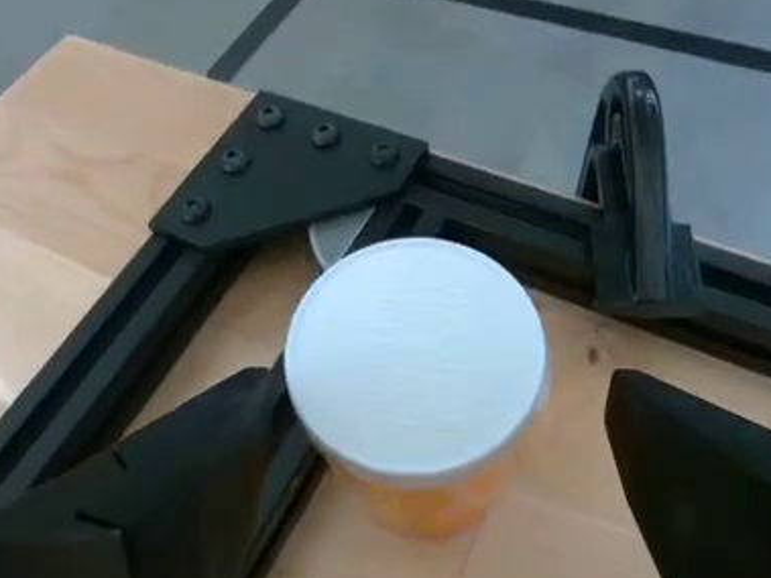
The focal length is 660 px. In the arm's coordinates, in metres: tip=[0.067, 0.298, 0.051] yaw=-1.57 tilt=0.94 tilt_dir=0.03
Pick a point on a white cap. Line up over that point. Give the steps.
White cap: pixel (416, 355)
Going straight down, the gripper lands at: (437, 409)
Gap right in the picture ~ -0.003 m
Gap up in the picture ~ 0.011 m
Picture right, in the arm's axes = (cos(yaw), sin(yaw)) = (cos(-1.57), sin(-1.57)) = (0.001, -1.000)
Picture up, in the arm's axes = (-sin(yaw), cos(yaw)) = (1.000, 0.001)
Move = gap right * picture right + gap up * picture up = -0.003 * (0.001, -1.000) + 0.011 * (1.000, 0.001) = (0.011, 0.003) m
New position = tip + move = (0.067, 0.298) + (0.011, 0.003) = (0.078, 0.301) m
Distance to move = sqrt(0.011**2 + 0.003**2) = 0.011 m
Already lined up (within 0.02 m)? 0.011 < 0.02, so yes
